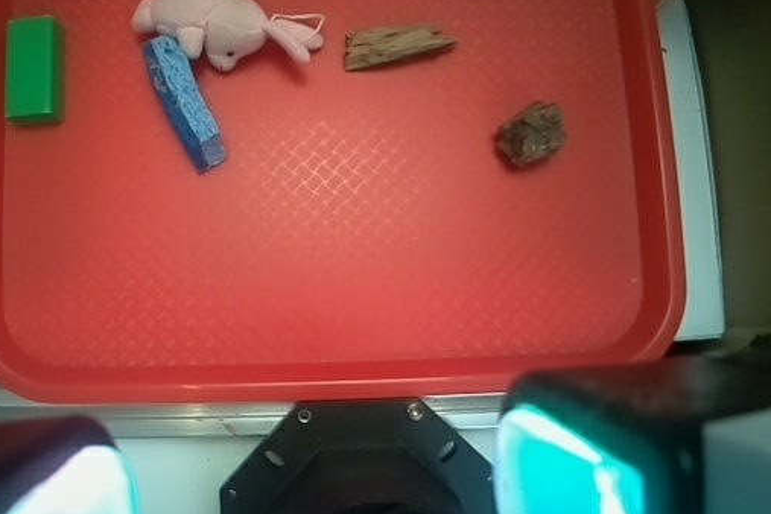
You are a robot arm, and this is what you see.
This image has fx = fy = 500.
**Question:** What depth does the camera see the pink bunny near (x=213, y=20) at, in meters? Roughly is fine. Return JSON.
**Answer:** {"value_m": 0.29}

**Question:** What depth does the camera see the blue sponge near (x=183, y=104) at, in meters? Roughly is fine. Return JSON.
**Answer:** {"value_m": 0.29}

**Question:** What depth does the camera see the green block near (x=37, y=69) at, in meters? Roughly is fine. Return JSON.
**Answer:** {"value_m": 0.30}

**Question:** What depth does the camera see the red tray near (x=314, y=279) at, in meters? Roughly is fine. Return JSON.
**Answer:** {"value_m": 0.30}

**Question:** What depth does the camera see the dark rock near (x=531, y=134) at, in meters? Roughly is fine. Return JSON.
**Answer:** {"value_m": 0.30}

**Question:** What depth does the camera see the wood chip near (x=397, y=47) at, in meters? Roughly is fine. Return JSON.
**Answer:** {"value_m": 0.30}

